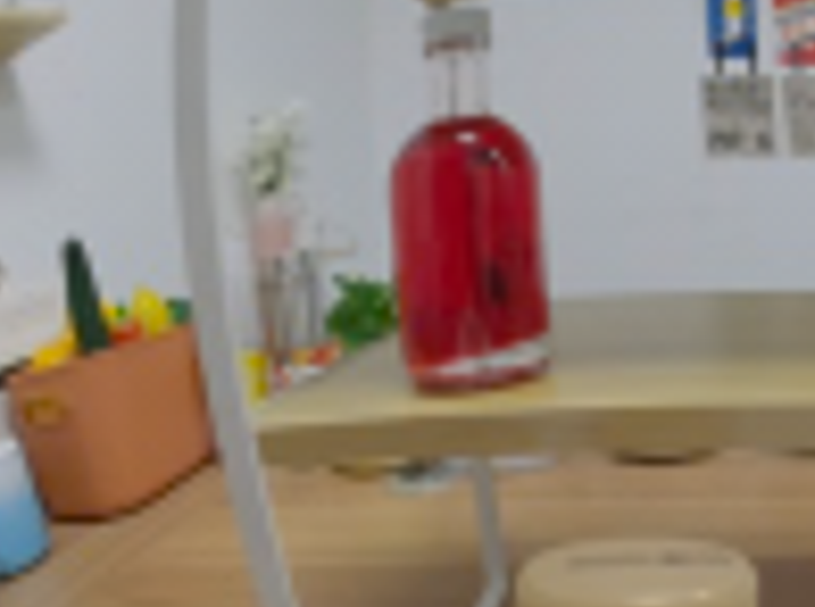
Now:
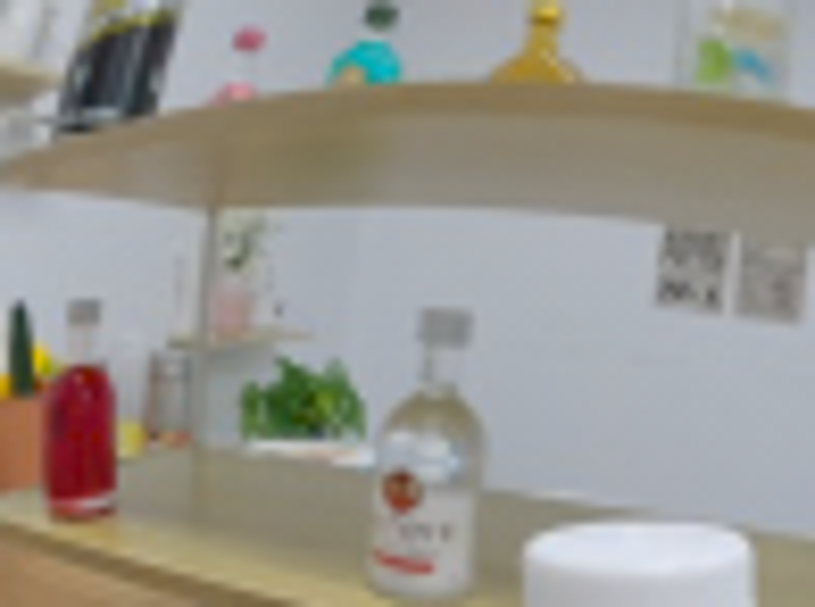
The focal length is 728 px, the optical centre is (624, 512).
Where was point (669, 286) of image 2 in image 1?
[718, 137]
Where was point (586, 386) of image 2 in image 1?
[650, 251]
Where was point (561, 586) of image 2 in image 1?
moved
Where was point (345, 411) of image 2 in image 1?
hidden
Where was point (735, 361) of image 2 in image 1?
[800, 202]
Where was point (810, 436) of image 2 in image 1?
out of view
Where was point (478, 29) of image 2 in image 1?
out of view
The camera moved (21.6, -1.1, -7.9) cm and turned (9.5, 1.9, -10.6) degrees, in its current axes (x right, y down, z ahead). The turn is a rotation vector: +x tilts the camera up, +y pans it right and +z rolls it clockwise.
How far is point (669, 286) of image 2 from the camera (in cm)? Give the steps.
Match in image 1: (718, 137)
Lens distortion: too large to triangulate
Depth by eye ≈ 196.2 cm
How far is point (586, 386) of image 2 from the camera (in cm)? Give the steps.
Match in image 1: (650, 251)
Lens distortion: too large to triangulate
Depth by eye ≈ 206.0 cm
